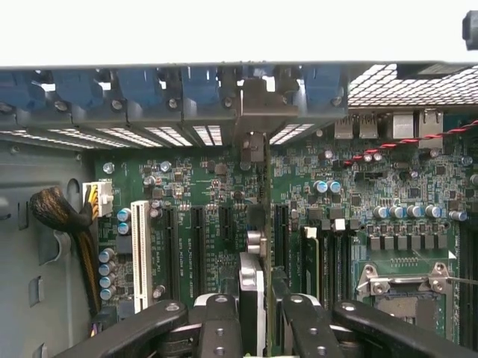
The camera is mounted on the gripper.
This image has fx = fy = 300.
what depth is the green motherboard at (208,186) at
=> The green motherboard at (208,186) sits about 21.8 centimetres away.
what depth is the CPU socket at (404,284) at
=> The CPU socket at (404,284) sits about 22.2 centimetres away.
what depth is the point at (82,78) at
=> The point at (82,78) sits about 9.3 centimetres away.
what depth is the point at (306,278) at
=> The point at (306,278) sits about 21.3 centimetres away.
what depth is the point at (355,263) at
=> The point at (355,263) sits about 22.3 centimetres away.
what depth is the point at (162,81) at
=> The point at (162,81) sits about 10.4 centimetres away.
